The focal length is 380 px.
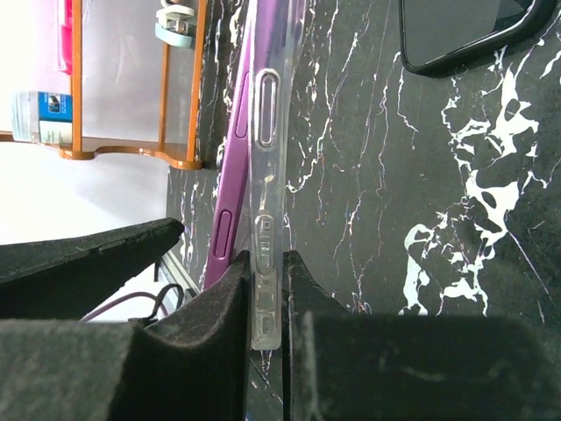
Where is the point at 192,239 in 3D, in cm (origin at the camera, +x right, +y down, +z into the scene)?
(-13.7, 4.4, 59.4)

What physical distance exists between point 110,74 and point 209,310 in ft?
2.198

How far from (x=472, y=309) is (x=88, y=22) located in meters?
0.683

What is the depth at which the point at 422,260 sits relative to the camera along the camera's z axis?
0.714 ft

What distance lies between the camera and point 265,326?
125mm

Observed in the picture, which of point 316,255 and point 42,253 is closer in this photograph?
point 42,253

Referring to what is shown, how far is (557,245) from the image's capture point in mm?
157

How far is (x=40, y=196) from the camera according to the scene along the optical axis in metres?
0.638

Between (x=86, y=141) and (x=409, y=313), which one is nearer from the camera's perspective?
(x=409, y=313)

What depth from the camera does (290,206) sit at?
0.342 meters

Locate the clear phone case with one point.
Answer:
(265, 219)

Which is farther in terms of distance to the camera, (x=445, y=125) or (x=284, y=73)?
(x=445, y=125)

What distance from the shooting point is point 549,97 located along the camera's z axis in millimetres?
160

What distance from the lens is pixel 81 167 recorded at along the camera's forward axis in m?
0.654

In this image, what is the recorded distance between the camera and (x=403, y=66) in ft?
0.748

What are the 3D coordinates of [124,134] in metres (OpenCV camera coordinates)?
(-0.277, -0.134, 0.678)

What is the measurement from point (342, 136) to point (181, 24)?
34.6 cm

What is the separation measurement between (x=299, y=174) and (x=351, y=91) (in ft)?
0.282
